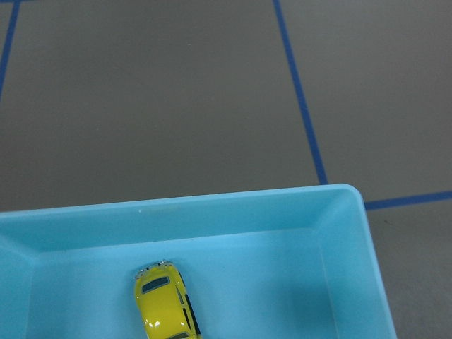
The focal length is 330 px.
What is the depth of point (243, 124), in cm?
42.5
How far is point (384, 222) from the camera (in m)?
0.37
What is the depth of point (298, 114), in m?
0.43
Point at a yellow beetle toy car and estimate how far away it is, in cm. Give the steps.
Pixel: (162, 299)
Edge pixels: (141, 312), (188, 297)
Apparent size = sqrt((188 - 141)**2 + (312 - 297)**2) = 49 px
Actual size ~ 4.4 cm
Depth = focal length * actual size / apparent size = 330 * 4.4 / 49 = 29.6 cm
